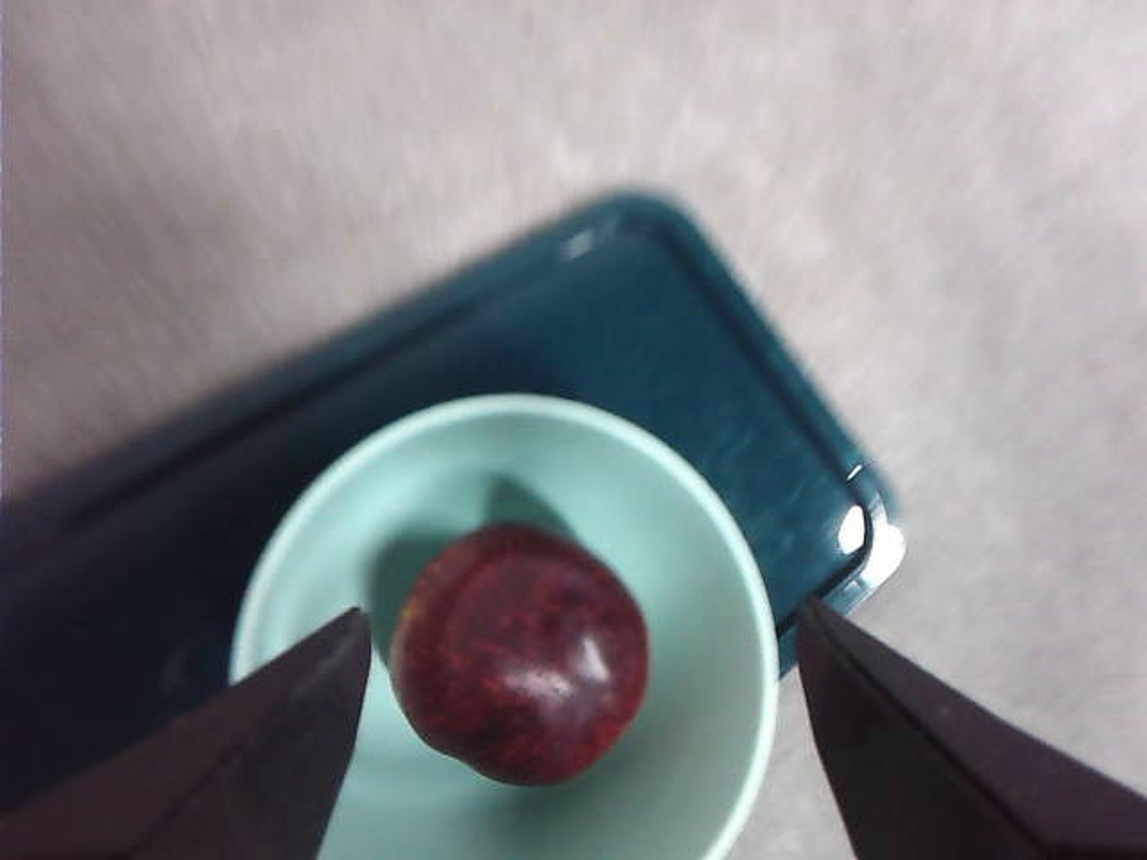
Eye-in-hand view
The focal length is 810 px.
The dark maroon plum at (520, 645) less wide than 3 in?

yep

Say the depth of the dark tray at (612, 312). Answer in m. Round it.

0.28 m

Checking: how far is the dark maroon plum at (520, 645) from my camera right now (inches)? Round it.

7 in

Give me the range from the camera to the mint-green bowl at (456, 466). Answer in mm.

230 mm

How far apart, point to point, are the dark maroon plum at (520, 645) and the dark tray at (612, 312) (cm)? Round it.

14 cm

